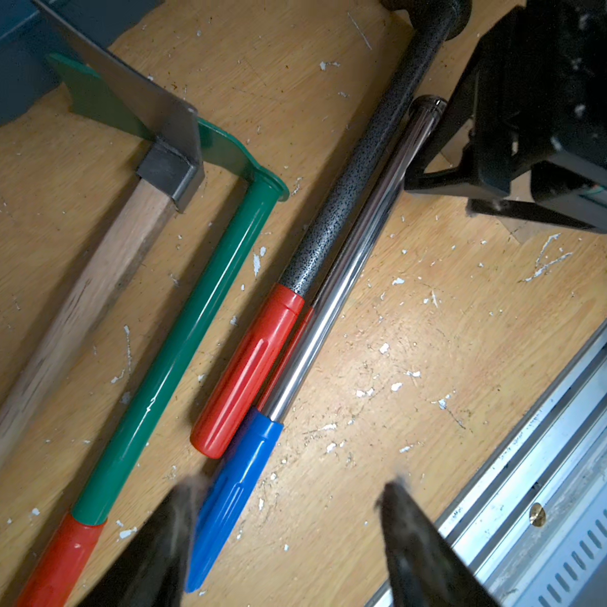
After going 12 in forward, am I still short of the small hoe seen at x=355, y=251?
No
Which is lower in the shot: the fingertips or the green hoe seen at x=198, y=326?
In the shot, the fingertips appear lower than the green hoe seen at x=198, y=326.
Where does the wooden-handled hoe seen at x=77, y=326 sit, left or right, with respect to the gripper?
Going by the photo, left.
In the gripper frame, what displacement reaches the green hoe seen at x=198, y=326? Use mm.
The gripper should go 49 mm left, 22 mm down and 127 mm forward.
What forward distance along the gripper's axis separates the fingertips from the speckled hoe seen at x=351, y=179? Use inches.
Roughly 7 in ahead of the tips.
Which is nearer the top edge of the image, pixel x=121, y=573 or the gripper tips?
The gripper tips are nearer the top of the image than pixel x=121, y=573.
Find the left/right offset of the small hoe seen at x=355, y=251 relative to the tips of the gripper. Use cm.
6 cm right, roughly.
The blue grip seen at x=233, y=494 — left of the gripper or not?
Yes
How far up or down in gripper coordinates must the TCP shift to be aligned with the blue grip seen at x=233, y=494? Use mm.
The gripper should go 110 mm down.
